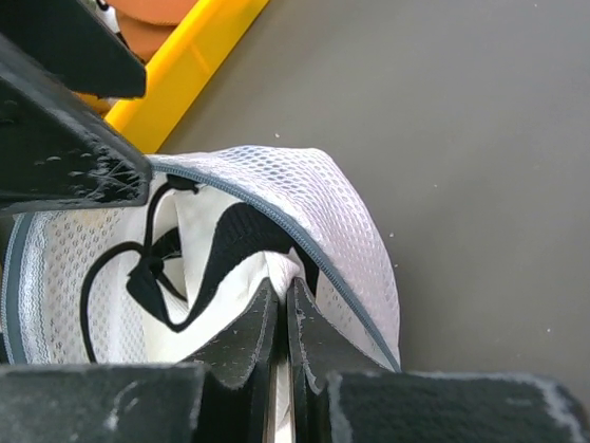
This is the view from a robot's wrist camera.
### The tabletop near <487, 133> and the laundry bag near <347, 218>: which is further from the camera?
The tabletop

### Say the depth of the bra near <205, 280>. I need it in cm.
16cm

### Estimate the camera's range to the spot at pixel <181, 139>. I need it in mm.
367mm

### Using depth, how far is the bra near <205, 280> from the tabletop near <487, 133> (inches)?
9in

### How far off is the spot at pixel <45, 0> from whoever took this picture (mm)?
144mm

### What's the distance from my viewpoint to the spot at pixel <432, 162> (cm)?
28cm

